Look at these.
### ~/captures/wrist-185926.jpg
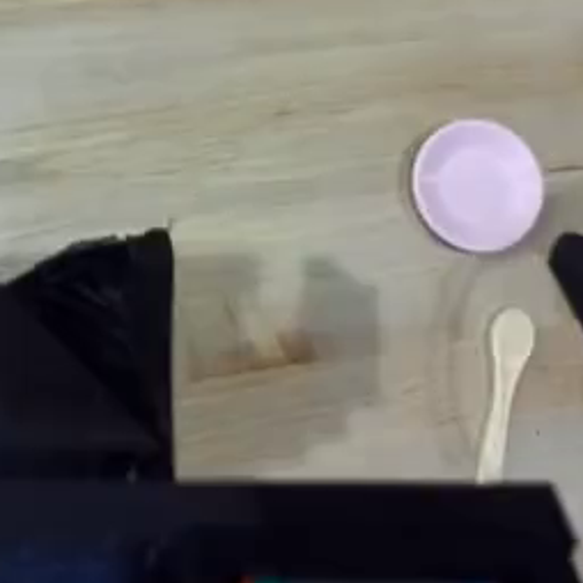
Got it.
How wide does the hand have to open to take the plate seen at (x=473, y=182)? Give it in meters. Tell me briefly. 0.070 m wide.
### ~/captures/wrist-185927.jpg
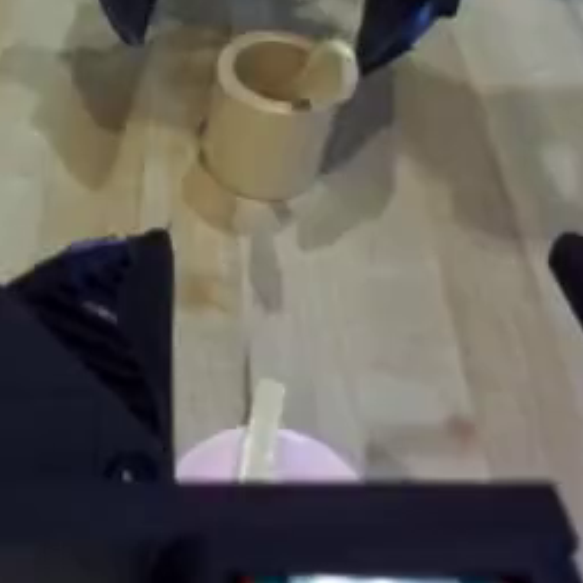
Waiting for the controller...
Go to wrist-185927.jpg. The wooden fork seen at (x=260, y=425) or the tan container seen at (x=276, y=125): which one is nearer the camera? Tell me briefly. The wooden fork.
